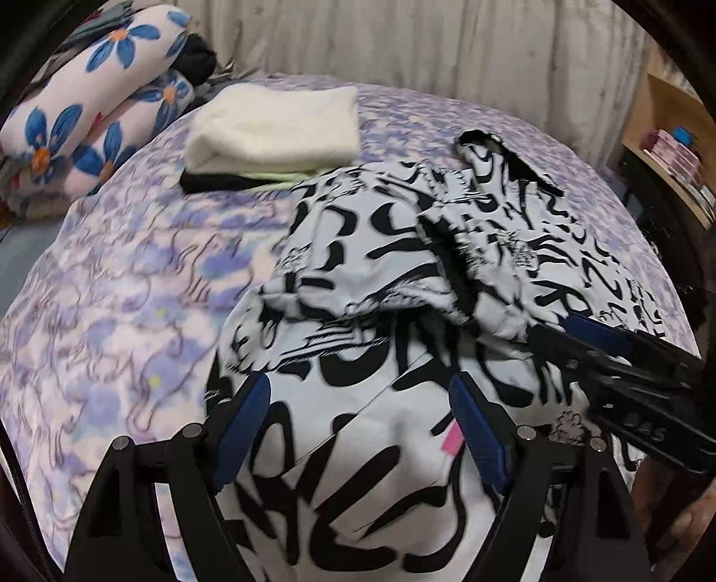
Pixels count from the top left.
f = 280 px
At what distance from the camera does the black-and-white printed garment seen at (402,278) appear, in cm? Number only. 19.8
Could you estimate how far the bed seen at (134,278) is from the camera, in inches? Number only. 9.3
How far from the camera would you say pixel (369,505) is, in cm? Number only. 13.8
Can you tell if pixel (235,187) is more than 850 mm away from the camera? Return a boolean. False
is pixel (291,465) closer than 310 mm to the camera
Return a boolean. True
